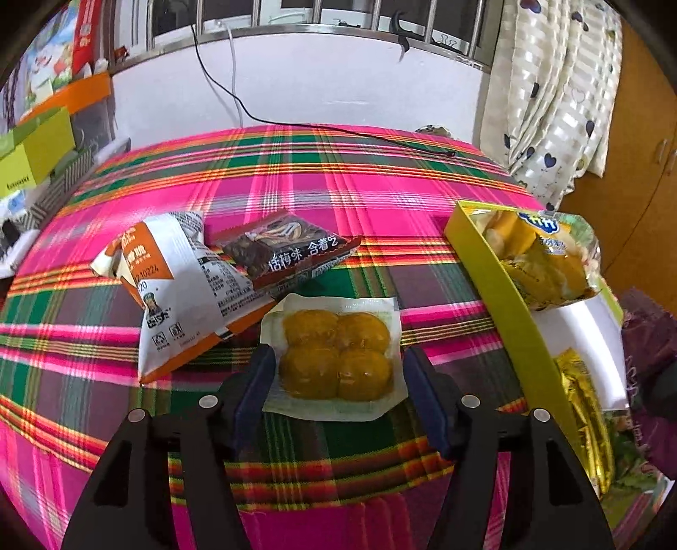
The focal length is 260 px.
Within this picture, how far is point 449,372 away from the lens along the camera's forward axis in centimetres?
13.0

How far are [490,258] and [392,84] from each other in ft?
1.963

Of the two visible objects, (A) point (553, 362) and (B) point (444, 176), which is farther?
(B) point (444, 176)

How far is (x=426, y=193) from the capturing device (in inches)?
10.13

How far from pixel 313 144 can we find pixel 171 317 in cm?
30.8

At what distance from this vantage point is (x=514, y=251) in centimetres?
15.3

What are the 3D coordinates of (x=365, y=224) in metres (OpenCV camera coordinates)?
(0.024, -0.049, 0.208)

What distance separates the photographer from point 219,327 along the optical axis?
0.399 ft

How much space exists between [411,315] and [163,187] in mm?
284

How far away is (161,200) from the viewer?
21.5cm

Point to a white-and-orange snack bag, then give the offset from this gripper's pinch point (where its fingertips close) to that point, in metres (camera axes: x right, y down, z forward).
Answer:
(177, 291), offset (-0.072, -0.031, -0.028)

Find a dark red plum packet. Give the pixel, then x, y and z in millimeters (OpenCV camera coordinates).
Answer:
(287,250), at (-26, -18, 135)

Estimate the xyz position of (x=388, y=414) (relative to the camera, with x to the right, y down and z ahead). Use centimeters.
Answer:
(2.5, 6.3, 11.4)

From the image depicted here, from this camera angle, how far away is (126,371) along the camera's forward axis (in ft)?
0.353

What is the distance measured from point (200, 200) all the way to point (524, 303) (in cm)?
27.3

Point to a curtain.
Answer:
(550, 85)

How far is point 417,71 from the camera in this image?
0.472m

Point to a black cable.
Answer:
[295, 123]

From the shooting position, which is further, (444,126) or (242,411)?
(444,126)

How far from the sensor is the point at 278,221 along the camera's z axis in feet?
0.591

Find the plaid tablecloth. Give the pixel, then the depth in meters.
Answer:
[338,178], 0.258 meters

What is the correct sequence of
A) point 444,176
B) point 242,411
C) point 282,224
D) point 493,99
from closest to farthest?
point 242,411
point 282,224
point 444,176
point 493,99
